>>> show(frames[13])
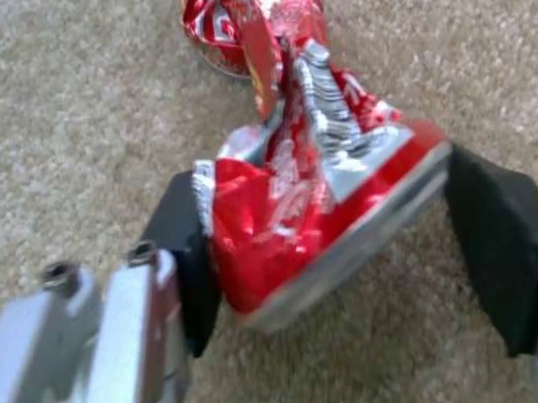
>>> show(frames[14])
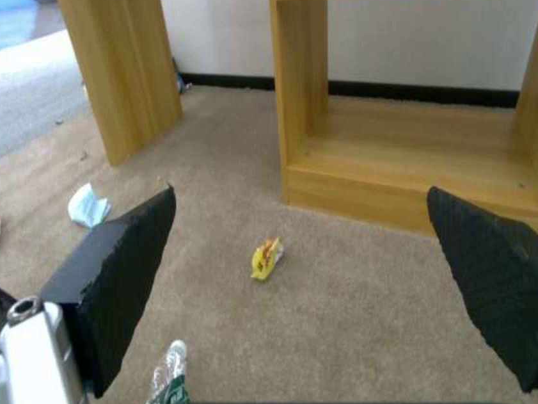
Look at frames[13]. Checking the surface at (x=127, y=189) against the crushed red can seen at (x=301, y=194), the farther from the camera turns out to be the surface at (x=127, y=189).
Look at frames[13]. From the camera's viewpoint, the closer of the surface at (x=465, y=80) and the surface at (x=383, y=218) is the surface at (x=383, y=218).
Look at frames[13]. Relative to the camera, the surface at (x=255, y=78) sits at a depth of 11.3 cm.
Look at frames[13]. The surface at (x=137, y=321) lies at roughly 6.8 cm from the camera.
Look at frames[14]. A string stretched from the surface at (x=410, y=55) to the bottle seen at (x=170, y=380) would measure 115.1 cm.
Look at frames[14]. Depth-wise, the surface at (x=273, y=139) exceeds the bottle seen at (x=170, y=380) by 61.6 cm.
